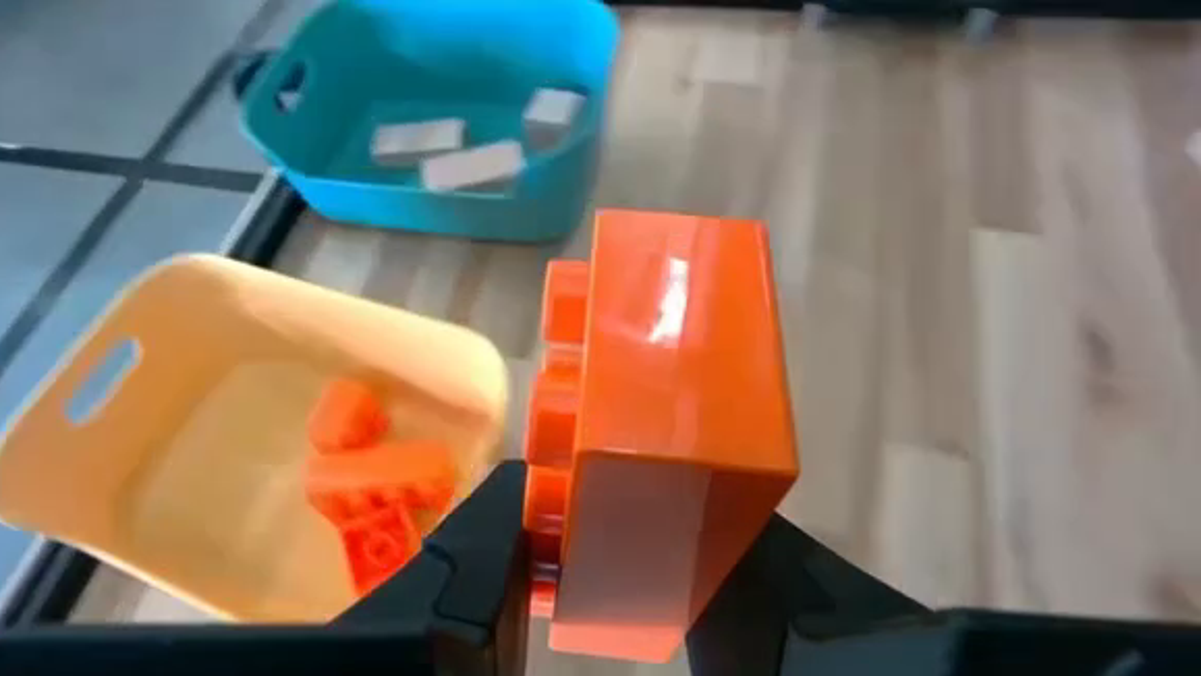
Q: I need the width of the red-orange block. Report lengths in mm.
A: 28
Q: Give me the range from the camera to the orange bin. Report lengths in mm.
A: 335
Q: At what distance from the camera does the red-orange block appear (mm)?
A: 64
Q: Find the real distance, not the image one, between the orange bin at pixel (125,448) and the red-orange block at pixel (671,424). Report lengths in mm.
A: 352
